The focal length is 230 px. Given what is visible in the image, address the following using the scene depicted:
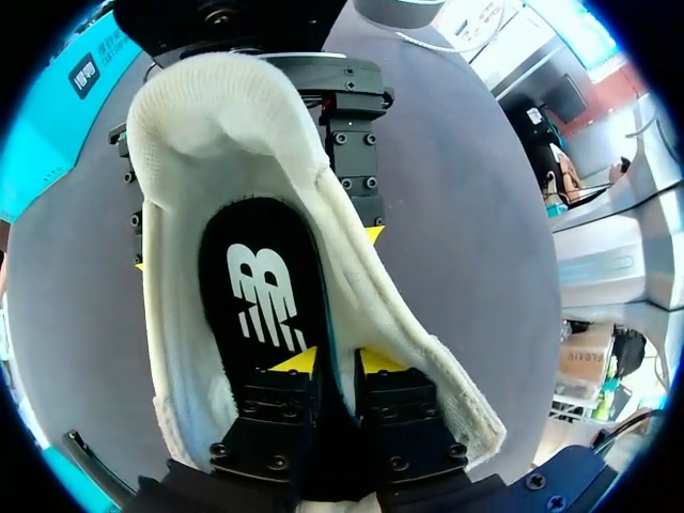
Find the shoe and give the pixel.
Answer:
(214, 119)

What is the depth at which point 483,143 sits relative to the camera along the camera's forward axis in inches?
8.65

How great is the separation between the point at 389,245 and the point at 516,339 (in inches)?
7.60

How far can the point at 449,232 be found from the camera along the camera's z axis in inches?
7.01

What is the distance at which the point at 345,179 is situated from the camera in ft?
0.290

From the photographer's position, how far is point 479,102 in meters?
0.246

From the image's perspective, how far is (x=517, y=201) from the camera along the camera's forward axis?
0.720ft

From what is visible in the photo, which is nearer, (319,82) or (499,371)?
(319,82)

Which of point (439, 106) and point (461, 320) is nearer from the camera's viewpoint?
point (461, 320)

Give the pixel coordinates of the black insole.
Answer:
(262,300)

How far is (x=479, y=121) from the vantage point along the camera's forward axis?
230 millimetres

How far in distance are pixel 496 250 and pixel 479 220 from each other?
37mm

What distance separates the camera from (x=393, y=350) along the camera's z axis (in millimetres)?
85

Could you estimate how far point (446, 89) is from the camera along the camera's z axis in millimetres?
226

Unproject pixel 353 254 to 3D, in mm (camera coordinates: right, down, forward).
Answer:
(4, -2, 74)

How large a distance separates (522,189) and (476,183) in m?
0.115

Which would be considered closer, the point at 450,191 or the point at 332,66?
the point at 332,66

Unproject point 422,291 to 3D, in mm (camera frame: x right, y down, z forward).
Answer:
(63, 22, 163)

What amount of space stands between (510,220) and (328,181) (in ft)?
0.814
